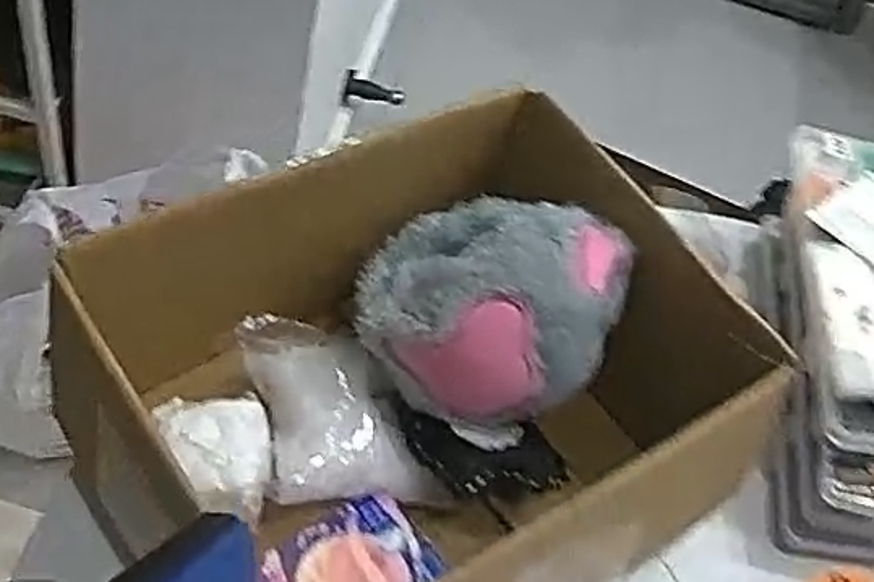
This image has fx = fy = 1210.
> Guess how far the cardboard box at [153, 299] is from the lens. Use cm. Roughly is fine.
39
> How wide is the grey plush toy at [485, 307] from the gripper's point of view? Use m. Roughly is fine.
0.09
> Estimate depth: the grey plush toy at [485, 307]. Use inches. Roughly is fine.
16
